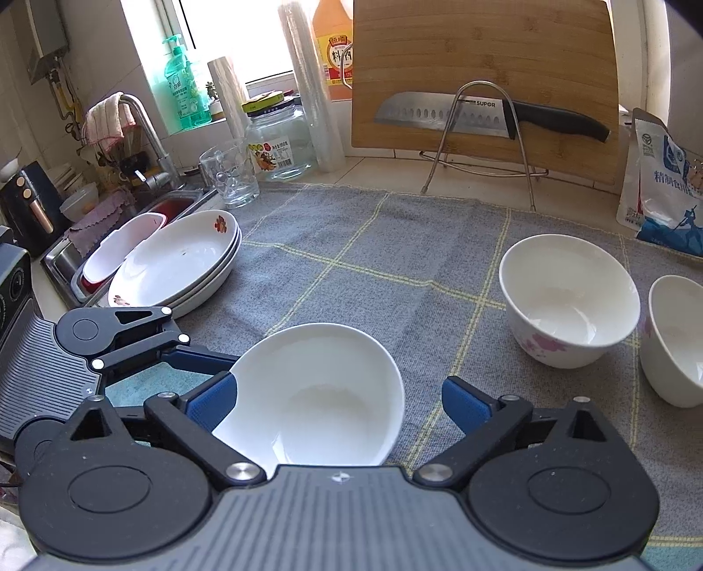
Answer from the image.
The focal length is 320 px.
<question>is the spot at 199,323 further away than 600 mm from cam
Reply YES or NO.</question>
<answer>NO</answer>
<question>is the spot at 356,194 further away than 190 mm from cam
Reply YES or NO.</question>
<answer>YES</answer>
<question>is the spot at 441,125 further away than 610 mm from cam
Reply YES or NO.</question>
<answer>NO</answer>
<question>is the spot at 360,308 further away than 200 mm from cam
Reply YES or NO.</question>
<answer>YES</answer>
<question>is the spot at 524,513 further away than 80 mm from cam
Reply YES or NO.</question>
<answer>NO</answer>
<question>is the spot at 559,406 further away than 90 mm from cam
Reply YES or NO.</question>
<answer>YES</answer>
